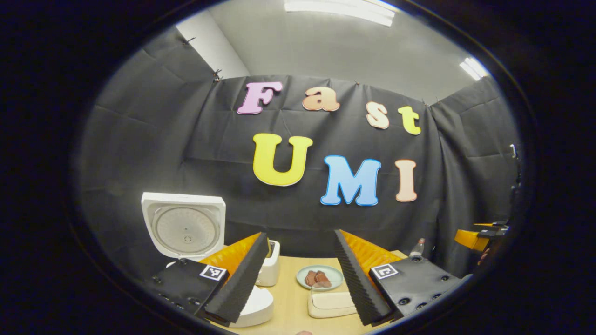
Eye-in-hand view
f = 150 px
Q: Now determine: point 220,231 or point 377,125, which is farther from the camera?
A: point 377,125
